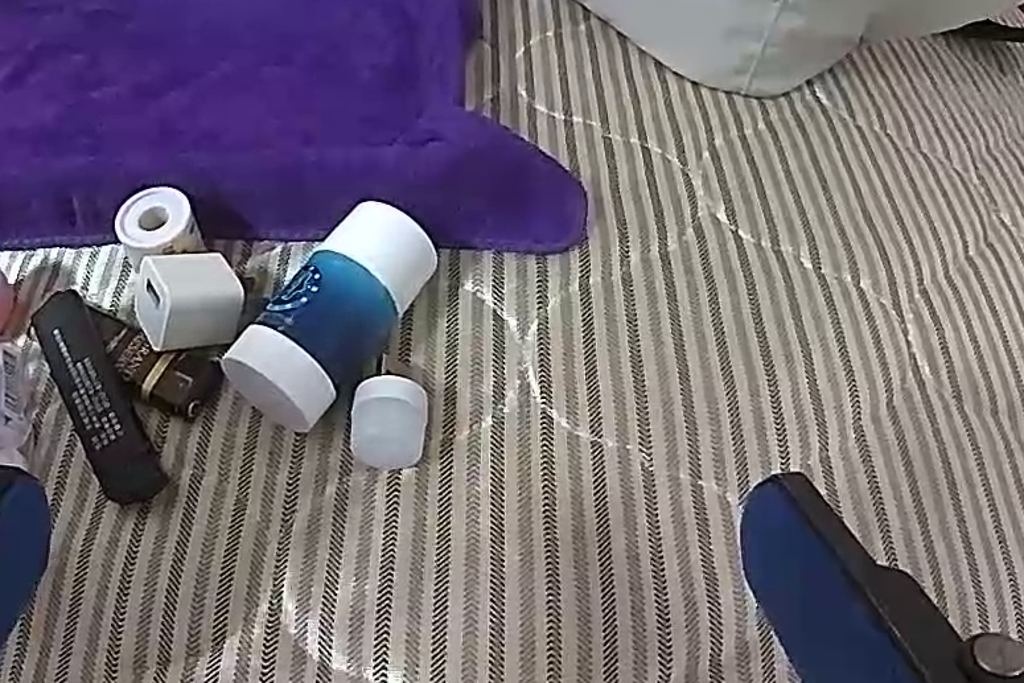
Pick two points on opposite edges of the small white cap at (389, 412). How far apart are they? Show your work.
Physical size: about 3.0 cm
Edges: (389, 374), (389, 469)
Size in the image = 469 - 374 = 95 px
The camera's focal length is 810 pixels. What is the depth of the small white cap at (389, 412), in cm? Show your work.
Distance from the camera = focal length * physical size / size in the image = 810 * 3.0 / 95 = 25.6 cm
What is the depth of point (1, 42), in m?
0.406
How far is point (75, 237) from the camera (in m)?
0.309
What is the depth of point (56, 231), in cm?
30.6
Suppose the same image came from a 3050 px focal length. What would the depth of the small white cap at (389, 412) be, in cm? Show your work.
Distance from the camera = focal length * physical size / size in the image = 3050 * 3.0 / 95 = 96.3 cm
